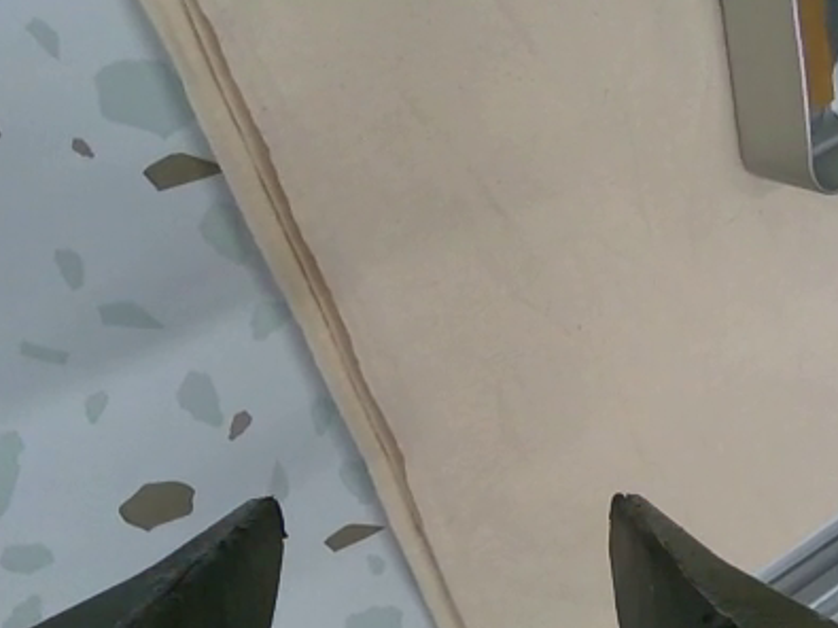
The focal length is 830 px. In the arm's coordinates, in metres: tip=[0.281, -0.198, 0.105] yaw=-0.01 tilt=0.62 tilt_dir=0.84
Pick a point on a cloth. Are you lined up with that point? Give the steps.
Cloth: at (452, 66)
Where the gripper would land if lowered vertically: (311, 340)
Offset right in the picture ≈ 0.042 m
Offset up in the picture ≈ 0.070 m
Picture right, in the arm's axes = (cos(yaw), sin(yaw)) = (cos(-0.01), sin(-0.01)) = (1.000, -0.010)
Picture up, in the arm's axes = (-sin(yaw), cos(yaw)) = (0.010, 1.000)
Move = offset right * picture right + offset up * picture up = 0.042 * (1.000, -0.010) + 0.070 * (0.010, 1.000) = (0.043, 0.070) m
Goal = tip + move = (0.281, -0.198) + (0.043, 0.070) = (0.324, -0.128) m
Length of the move = sqrt(0.043^2 + 0.070^2) = 0.082 m
Lined up (within 0.02 m)? 0.082 >= 0.02, so no
